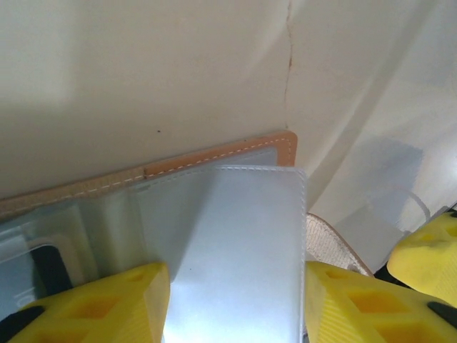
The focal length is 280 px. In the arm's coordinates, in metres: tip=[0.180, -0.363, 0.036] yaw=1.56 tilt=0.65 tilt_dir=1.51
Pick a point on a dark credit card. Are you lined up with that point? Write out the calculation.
Dark credit card: at (45, 266)
Spot straight below the gripper: (231, 273)
Error right in the image ≈ -0.047 m
Error up in the image ≈ 0.023 m
Image right, in the arm's axes = (cos(yaw), sin(yaw)) = (cos(1.56), sin(1.56)) = (0.011, 1.000)
Image up, in the arm's axes = (-sin(yaw), cos(yaw)) = (-1.000, 0.011)
Move = error right × image right + error up × image up = -0.047 × (0.011, 1.000) + 0.023 × (-1.000, 0.011) = (-0.024, -0.047) m
Goal = tip + move = (0.180, -0.363) + (-0.024, -0.047) = (0.156, -0.410) m
Distance to move = √((-0.024)² + (-0.047)²) = 0.053 m
Lined up (within 0.02 m)? 0.053 ≥ 0.02, so no
